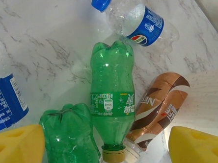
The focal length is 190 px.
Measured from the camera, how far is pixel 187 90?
1.068ft

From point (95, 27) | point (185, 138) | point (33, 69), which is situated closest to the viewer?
point (185, 138)

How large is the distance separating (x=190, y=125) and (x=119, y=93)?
0.530 ft

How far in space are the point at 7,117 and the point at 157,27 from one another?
0.793ft

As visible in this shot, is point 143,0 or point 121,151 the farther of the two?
point 143,0

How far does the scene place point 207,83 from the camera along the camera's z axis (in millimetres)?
336

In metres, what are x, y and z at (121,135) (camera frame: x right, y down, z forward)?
(0.016, 0.070, 0.251)

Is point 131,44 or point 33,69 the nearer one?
point 33,69

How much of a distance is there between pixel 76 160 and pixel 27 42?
152 mm

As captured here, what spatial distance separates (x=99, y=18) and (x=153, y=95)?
0.497 feet

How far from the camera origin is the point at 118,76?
9.71 inches

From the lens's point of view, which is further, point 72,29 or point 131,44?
point 131,44

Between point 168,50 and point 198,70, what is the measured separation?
4.70 inches

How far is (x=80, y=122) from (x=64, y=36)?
12.4cm

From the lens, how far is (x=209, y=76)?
35.3 cm

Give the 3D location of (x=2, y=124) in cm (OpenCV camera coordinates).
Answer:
(-9.2, 3.7, 16.4)

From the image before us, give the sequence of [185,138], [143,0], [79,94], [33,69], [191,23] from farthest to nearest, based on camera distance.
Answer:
[191,23] > [143,0] > [79,94] > [33,69] > [185,138]

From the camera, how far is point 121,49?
258 mm

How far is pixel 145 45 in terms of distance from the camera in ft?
1.062

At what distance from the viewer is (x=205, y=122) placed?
12.01 inches

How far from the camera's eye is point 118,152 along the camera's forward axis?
0.253 m

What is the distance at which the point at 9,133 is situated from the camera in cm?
8.1

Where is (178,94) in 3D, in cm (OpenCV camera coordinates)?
(11.1, 2.1, 31.1)
